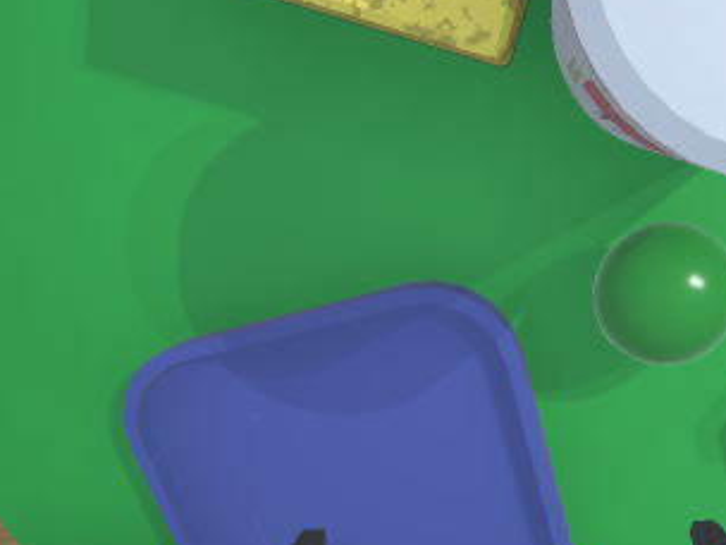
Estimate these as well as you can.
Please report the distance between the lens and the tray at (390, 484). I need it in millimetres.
242
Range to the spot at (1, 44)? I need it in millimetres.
246
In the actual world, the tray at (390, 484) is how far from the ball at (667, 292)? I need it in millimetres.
120
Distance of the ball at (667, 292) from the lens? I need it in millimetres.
172
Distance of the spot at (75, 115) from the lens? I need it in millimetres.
245
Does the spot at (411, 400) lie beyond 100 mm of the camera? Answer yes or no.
Yes.
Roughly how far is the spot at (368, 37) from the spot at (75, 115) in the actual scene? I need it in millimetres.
97
